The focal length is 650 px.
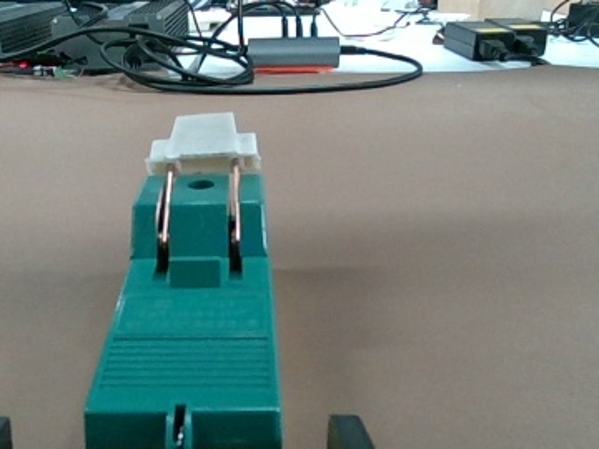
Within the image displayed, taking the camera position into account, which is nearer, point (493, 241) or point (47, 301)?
point (47, 301)

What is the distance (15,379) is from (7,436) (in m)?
0.05

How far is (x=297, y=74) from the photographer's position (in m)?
0.62

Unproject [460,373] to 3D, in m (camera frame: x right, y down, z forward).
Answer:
(0.047, 0.044, 0.197)

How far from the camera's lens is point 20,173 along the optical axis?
1.179ft

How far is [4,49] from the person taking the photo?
26.00 inches

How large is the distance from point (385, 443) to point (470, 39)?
644 millimetres

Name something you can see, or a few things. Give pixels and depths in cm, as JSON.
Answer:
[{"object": "load switch", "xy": [185, 336], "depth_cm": 15.7}]

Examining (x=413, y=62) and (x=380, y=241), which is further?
(x=413, y=62)

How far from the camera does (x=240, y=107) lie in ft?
1.65

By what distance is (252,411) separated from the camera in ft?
0.44

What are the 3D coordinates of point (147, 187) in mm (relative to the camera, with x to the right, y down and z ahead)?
(-50, -12, 207)

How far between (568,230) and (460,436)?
0.502 ft

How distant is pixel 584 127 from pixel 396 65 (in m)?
0.25

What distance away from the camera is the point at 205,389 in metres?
0.14

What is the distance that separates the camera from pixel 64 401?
0.584 feet

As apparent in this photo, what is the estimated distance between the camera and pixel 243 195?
20.0 centimetres

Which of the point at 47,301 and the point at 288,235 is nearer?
the point at 47,301
